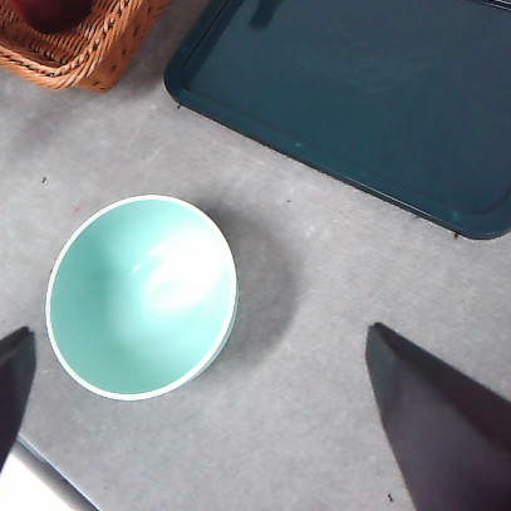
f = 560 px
Query: How much further along its pointing direction must the tool tip go to reach the level of the tray seen at 392,84? Tell me briefly.
Result: Close to 281 mm.
Query: how far are the fingertips from the bowl seen at 142,296? Tell me briefly.
Result: Estimated at 269 mm.
Query: Give the along-axis distance from the fingertip plane to the basket seen at 92,48. Tell me briefly.
Result: Approx. 310 mm.
Query: From the hand camera, give the tray seen at 392,84's vertical offset from the gripper centerline. Tell me briefly.
Result: Roughly 12 mm up.
Query: Figure out whether the basket seen at 92,48 lies left or right of the hand. Tell me briefly.
Result: Easy: left.
Query: Determine if the tray seen at 392,84 is positioned left of the end effector. (Y/N)
Result: N
Query: For the hand to aim right at the basket seen at 92,48, up or down according to its camera? Answer in a sentence.
Result: Go up.
